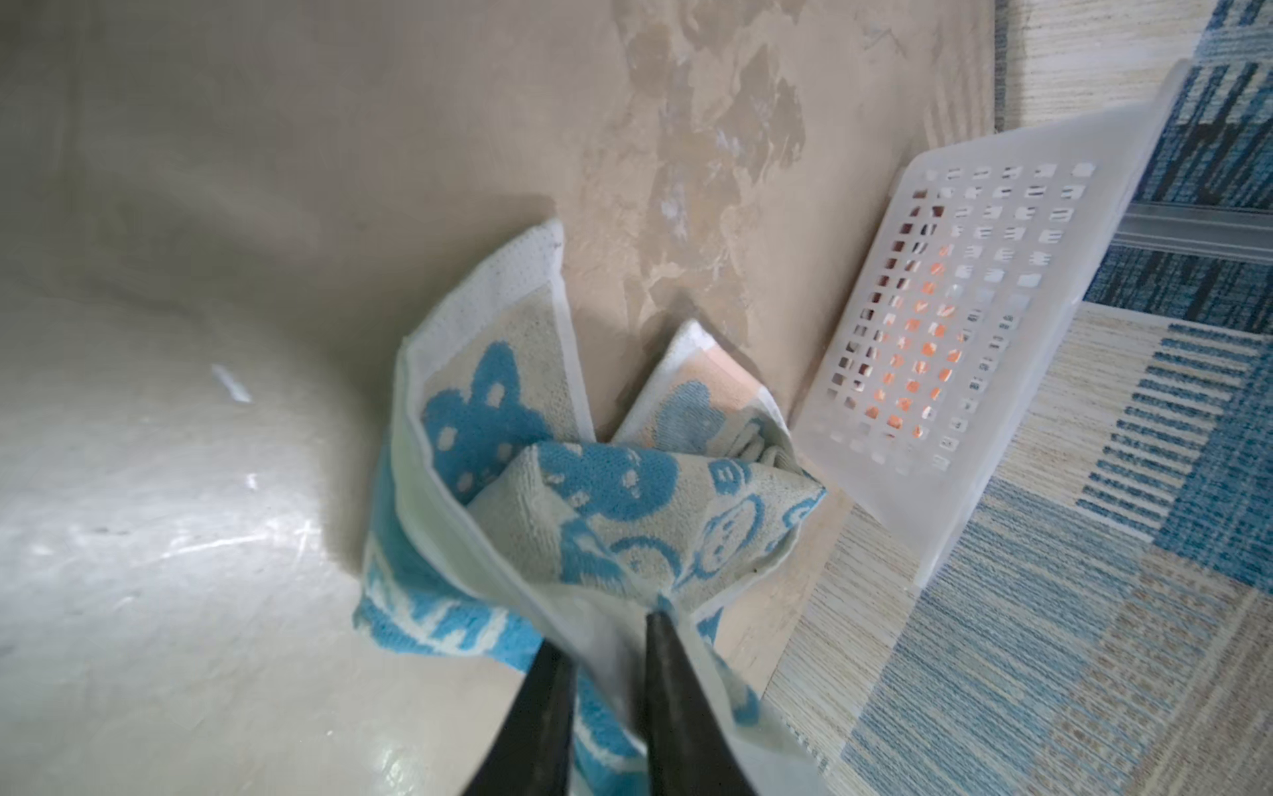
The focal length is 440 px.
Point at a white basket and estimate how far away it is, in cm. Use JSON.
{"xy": [1005, 208], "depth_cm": 24.0}
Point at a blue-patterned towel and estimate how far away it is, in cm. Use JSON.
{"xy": [492, 457], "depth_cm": 13.7}
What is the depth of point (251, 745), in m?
0.126
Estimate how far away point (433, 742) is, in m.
0.178
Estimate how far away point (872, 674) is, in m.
0.582
